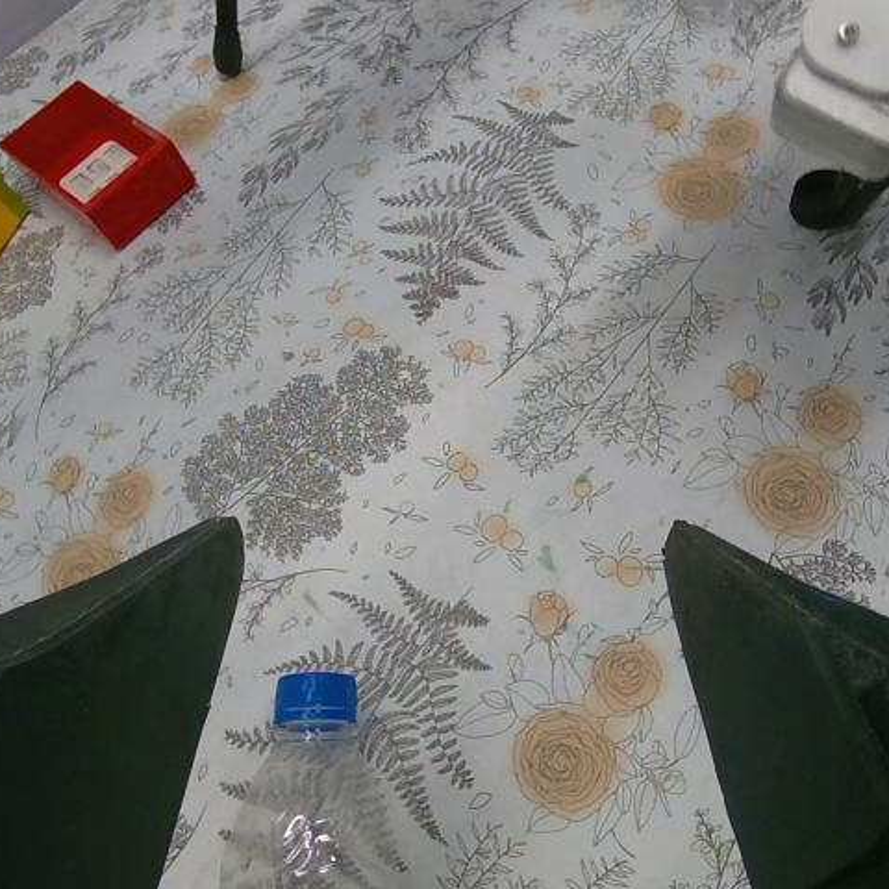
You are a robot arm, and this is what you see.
Ignoring left-right and up-down, how far ahead of the fingers along the gripper's axis is the blue cap? Give it in centimeters.
Answer: 1.7 centimeters
Is the blue cap leftward or rightward of the gripper?
Answer: left
